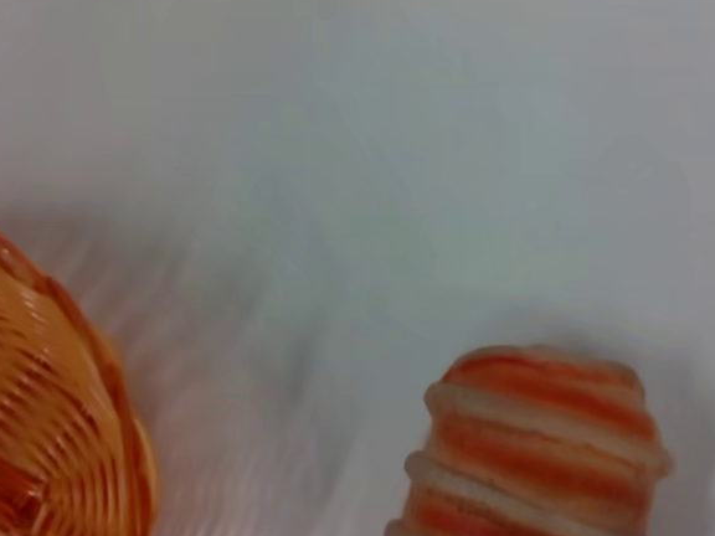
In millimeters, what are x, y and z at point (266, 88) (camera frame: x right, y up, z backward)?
(-34, 67, -281)

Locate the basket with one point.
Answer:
(27, 422)

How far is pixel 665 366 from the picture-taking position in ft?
0.754

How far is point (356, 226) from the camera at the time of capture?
26.1 centimetres

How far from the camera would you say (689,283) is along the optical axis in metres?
0.233

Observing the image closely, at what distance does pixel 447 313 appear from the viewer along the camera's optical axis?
0.811 feet

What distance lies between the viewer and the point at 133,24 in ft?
0.992

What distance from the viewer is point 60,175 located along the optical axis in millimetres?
291

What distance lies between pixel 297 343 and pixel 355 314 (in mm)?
22

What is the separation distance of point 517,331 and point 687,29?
11.6 centimetres

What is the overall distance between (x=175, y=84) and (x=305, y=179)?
0.223ft

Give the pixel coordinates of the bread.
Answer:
[536, 459]

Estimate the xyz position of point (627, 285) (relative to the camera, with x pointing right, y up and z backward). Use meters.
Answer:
(0.085, -0.006, -0.237)

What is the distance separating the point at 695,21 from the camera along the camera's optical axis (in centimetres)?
25.0

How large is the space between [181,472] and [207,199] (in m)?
0.097

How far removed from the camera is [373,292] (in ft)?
0.830
